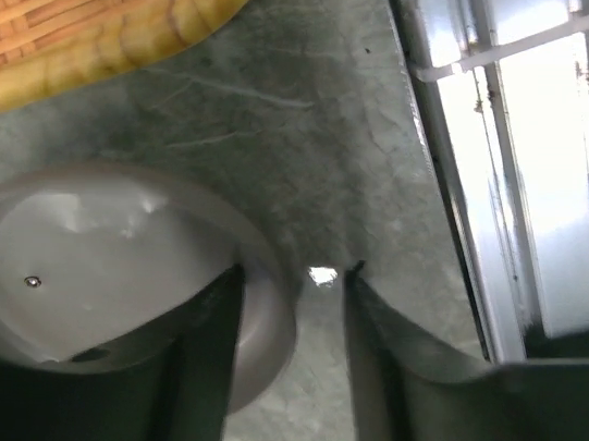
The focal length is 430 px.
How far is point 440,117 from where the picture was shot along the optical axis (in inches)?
5.12

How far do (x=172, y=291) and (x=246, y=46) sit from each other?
0.085 m

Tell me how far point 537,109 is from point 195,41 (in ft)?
0.330

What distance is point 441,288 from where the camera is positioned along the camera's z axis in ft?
0.502

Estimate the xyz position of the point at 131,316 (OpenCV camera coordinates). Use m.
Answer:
(-0.060, 0.035, 0.157)

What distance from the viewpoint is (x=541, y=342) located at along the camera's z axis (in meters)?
0.157

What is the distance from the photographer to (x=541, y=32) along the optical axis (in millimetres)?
118

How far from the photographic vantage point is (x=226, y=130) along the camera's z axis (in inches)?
5.43

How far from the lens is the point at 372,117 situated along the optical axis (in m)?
0.132

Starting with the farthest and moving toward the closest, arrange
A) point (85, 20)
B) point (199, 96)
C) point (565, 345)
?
point (565, 345), point (199, 96), point (85, 20)

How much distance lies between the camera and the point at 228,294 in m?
0.118

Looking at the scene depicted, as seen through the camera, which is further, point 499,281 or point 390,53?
point 499,281

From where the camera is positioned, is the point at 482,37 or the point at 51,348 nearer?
the point at 482,37

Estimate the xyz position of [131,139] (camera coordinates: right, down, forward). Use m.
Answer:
(-0.054, -0.026, 0.142)

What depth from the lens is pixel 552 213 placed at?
5.42 inches

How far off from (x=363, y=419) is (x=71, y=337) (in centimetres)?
12.2

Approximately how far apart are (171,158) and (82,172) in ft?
0.093

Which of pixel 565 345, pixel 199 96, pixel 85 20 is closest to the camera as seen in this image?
pixel 85 20

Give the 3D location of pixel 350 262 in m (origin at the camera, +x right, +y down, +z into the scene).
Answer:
(0.020, 0.015, 0.152)

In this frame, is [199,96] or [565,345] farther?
[565,345]

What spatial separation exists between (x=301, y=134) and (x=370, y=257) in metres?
0.050

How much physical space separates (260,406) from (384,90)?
0.453 feet

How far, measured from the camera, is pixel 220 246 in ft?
0.463
